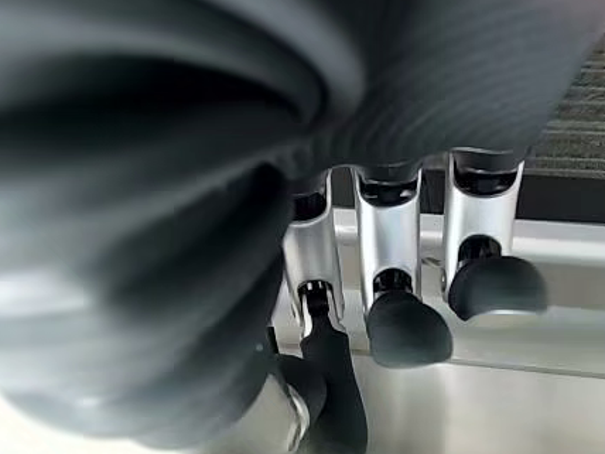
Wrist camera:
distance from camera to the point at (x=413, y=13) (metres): 0.072
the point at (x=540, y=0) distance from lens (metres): 0.073
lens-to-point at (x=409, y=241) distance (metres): 0.145
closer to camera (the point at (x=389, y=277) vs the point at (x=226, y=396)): point at (x=226, y=396)
